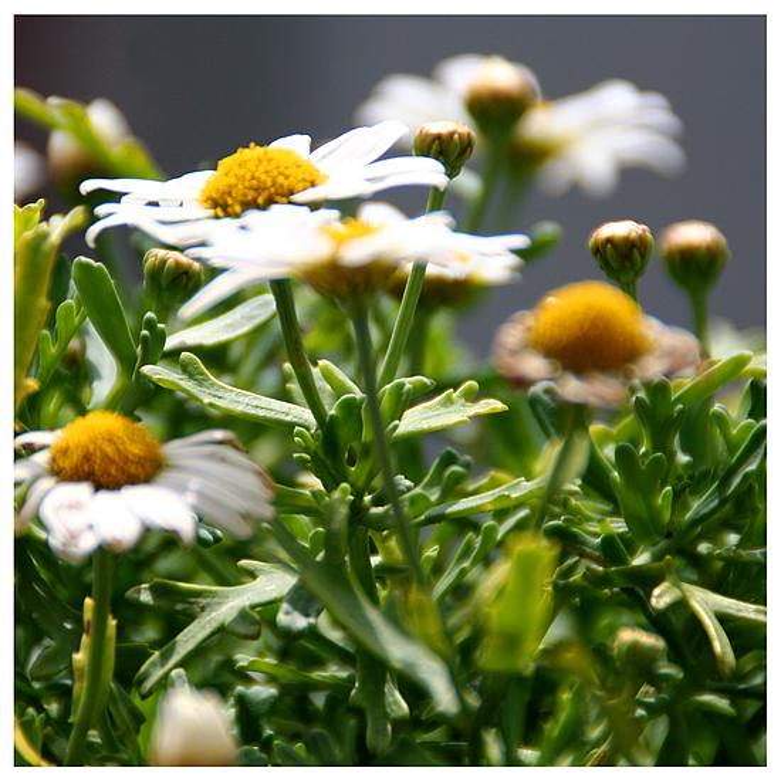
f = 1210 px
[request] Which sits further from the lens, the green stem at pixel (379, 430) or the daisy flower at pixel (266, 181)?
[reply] The daisy flower.
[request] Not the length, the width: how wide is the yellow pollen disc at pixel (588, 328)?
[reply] 1.4 cm.
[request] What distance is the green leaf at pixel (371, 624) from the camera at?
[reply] 13.3 cm.
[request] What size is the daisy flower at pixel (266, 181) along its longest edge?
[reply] 4.3 cm.
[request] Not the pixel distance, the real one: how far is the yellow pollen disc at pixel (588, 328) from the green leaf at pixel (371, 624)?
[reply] 4.4 cm.
